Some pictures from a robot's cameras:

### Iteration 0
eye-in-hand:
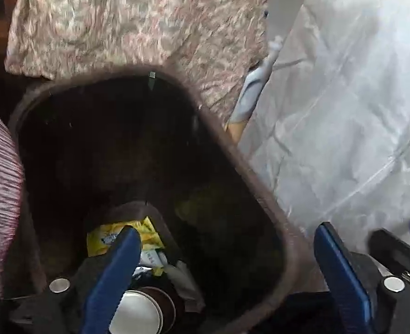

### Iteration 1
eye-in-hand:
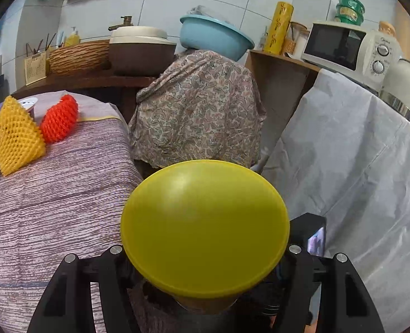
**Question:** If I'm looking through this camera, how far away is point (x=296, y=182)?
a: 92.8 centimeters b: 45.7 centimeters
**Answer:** b

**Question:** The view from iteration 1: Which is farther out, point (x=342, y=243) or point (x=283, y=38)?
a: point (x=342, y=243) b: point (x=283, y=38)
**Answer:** b

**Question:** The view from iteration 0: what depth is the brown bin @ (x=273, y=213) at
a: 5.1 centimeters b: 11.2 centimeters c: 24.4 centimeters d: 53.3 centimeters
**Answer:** c

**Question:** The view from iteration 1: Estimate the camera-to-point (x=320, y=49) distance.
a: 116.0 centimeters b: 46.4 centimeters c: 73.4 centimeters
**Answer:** b

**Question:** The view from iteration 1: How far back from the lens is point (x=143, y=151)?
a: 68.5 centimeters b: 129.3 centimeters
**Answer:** a

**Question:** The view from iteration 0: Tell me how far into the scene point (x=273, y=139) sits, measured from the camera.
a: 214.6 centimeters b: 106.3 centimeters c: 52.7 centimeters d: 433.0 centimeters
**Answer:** c

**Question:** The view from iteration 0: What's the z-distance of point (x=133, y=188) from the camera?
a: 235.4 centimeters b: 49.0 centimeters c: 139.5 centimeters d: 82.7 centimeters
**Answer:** b

